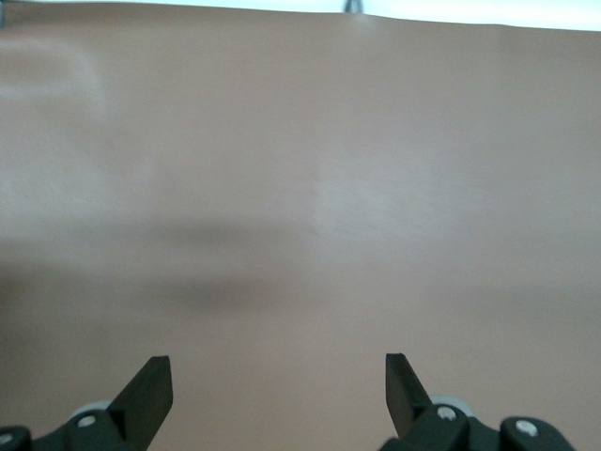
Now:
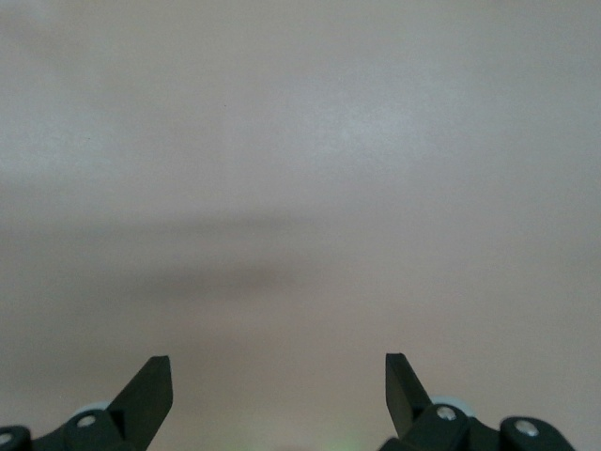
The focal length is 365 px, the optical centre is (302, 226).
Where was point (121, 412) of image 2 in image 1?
on the gripper
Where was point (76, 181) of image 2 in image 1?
[103, 311]
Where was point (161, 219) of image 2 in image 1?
[207, 367]
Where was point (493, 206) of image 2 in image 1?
out of view
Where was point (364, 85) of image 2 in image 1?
[477, 225]
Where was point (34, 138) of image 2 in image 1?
[57, 253]
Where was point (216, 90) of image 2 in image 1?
[299, 216]
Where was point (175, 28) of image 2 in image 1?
[257, 139]
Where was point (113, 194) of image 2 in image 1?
[149, 330]
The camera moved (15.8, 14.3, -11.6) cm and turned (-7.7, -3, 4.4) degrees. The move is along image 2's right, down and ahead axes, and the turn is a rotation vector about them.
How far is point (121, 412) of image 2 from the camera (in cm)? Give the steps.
Match in image 1: it moves with the camera, so can't triangulate
Depth ≈ 11.9 cm
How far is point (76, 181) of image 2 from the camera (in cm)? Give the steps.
Match in image 1: (103, 311)
Lens distortion: small
Corrected for the turn = (103, 311) rotated by (7.7, 3, -4.4) degrees = (136, 273)
Parallax in y = 273 - 181 = 92 px
Pixels from centre = 273 - 226 = 47 px
Depth = (focal length * move down - pixels from centre * move ahead) / parallax = (365 * 14.3 - 47 * (-11.6)) / 92 = (5219.5 - (-545.2)) / 92 = 5764.7 / 92 = 62.7 cm
